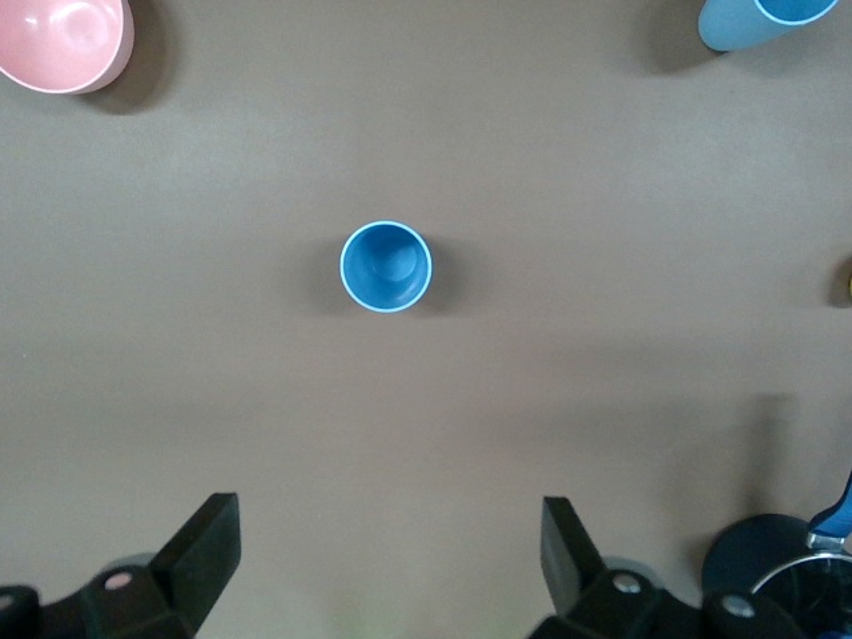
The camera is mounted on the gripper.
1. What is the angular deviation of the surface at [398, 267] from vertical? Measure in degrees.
86
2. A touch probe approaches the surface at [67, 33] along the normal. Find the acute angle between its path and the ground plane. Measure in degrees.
83
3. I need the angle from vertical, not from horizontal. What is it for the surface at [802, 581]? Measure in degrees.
81
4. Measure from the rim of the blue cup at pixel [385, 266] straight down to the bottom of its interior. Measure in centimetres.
9.9
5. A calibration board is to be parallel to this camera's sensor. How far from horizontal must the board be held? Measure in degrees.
11
